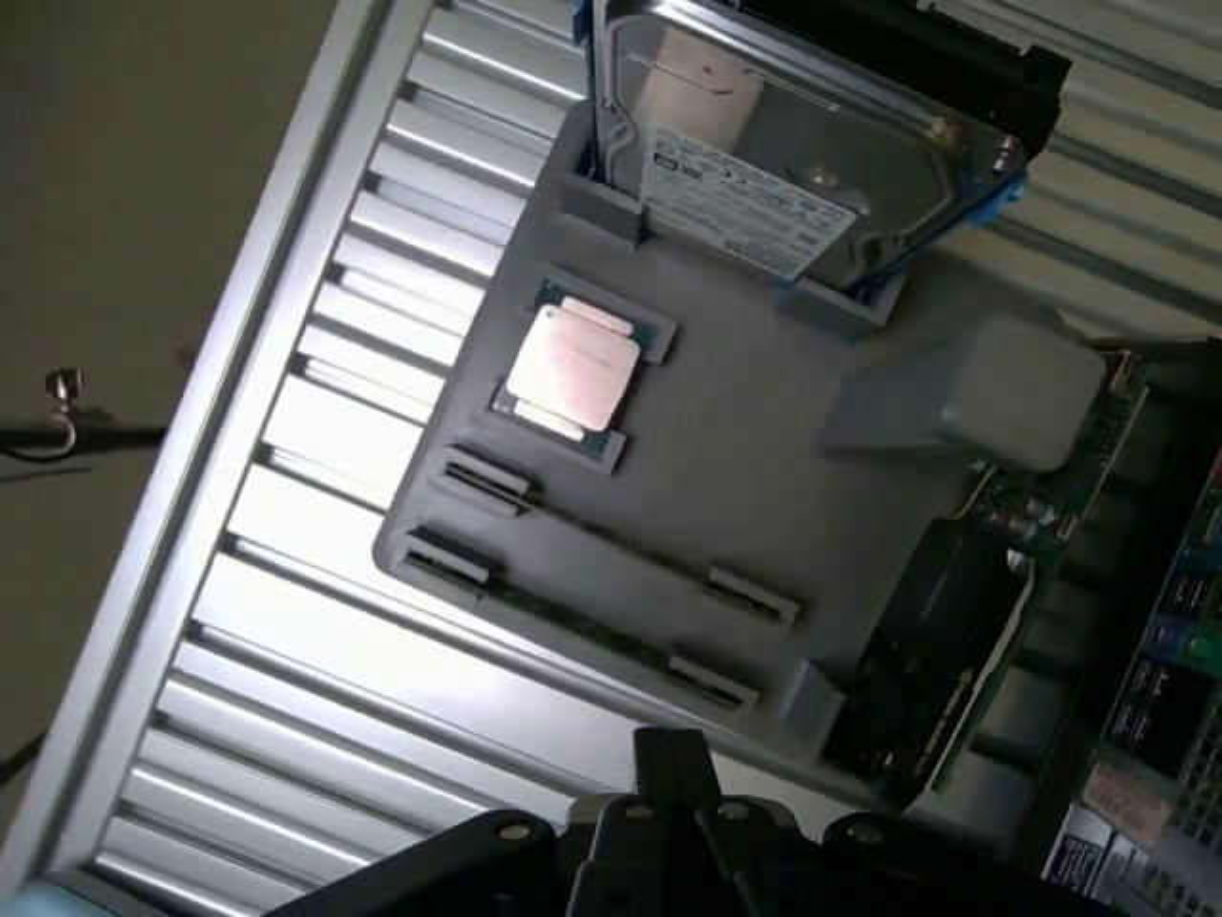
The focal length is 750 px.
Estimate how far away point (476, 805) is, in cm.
30.9
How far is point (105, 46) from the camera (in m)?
1.206
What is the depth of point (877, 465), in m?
0.299
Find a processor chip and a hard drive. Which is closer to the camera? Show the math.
Processor chip: at (575, 363), depth ≈ 28.6 cm
Hard drive: at (812, 138), depth ≈ 17.5 cm
Comparison: 17.5 < 28.6
Closer to the camera: hard drive
